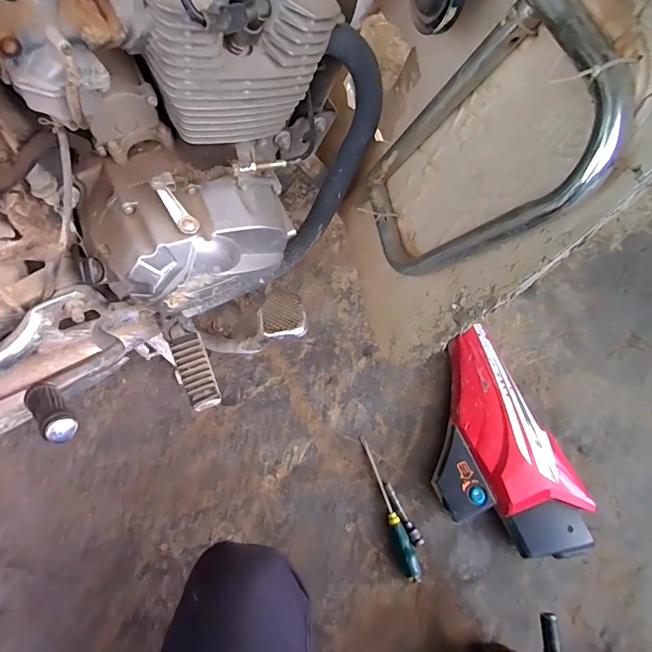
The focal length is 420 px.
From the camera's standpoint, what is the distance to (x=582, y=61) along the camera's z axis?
31.1 centimetres

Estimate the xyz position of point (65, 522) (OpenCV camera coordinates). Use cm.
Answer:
(-46.0, 34.8, 74.8)

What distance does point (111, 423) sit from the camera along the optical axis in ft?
2.646

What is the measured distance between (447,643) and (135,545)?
0.560m

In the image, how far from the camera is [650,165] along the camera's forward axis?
29.1cm

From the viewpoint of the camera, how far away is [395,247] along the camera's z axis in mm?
534

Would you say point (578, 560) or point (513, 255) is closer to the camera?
point (513, 255)

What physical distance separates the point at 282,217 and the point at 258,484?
1.661 feet

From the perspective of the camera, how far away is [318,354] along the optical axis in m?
0.857

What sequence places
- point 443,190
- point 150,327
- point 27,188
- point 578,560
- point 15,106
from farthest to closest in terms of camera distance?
point 578,560, point 150,327, point 443,190, point 27,188, point 15,106

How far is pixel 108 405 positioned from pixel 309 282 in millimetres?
470

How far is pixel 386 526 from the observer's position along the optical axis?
764mm

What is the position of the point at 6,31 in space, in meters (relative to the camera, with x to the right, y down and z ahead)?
(-0.211, -0.194, 0.279)

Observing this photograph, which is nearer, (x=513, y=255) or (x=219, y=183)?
(x=513, y=255)

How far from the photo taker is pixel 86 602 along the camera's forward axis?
2.312 feet

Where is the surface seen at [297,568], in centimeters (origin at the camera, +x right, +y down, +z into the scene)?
(-5.0, 42.2, 73.7)

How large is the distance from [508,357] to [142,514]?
0.764 metres

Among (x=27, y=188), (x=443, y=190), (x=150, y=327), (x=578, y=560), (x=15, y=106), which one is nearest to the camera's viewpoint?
(x=15, y=106)

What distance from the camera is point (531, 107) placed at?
376mm

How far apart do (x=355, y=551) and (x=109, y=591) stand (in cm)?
42.3

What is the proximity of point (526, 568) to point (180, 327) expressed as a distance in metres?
0.732

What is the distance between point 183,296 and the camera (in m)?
0.476
